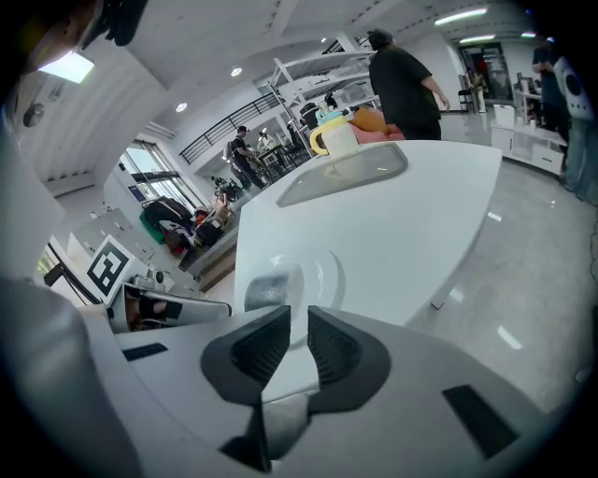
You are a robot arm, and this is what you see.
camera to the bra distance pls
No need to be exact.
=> not in this picture
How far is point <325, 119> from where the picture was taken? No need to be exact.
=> 41 cm
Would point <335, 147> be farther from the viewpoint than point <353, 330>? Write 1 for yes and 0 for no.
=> 1
